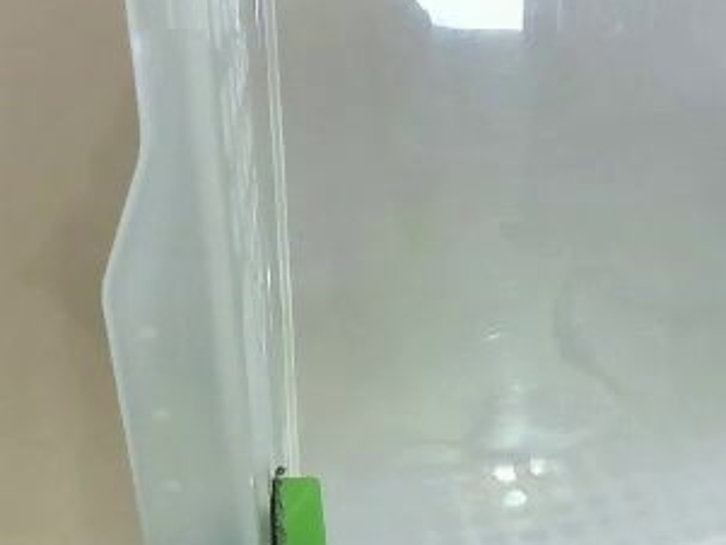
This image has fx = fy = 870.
depth at the point at column 645, row 75: 17.8 cm
the point at column 59, row 95 depth from viewpoint: 17.6 cm
the point at column 63, row 34 / the point at column 645, row 75 distance: 12.3 cm
camera range to the point at column 141, row 418: 9.4 cm
depth reading for the point at column 584, row 283: 20.1 cm
the point at column 63, row 34 z distance from camera: 17.0 cm
the point at column 703, row 196 depth (from camera): 19.3 cm
the point at column 560, row 374 camera distance: 21.4 cm
